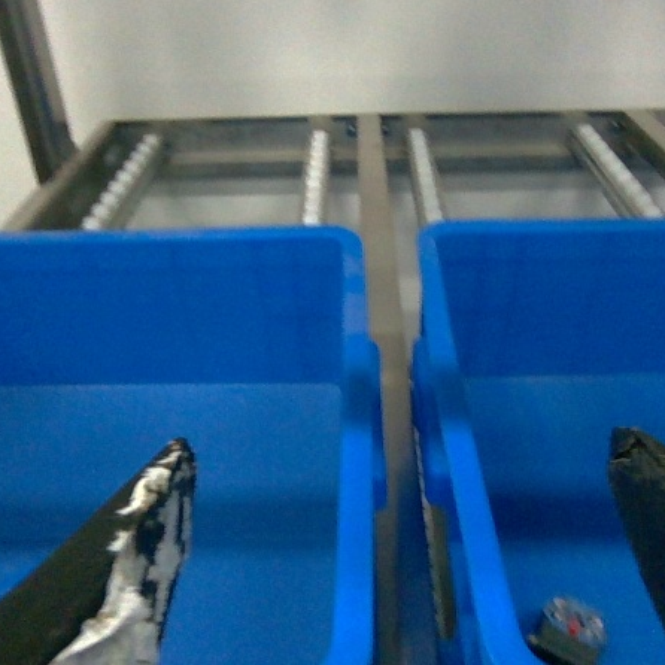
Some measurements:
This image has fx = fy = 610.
Does the red button at pixel [567, 631] appear on the right-hand side relative to the gripper? Return a boolean. True
In the robot's wrist image, does the tool tip move up or down to aim at the red button at pixel [567, 631]? Tell me briefly. The answer is down.
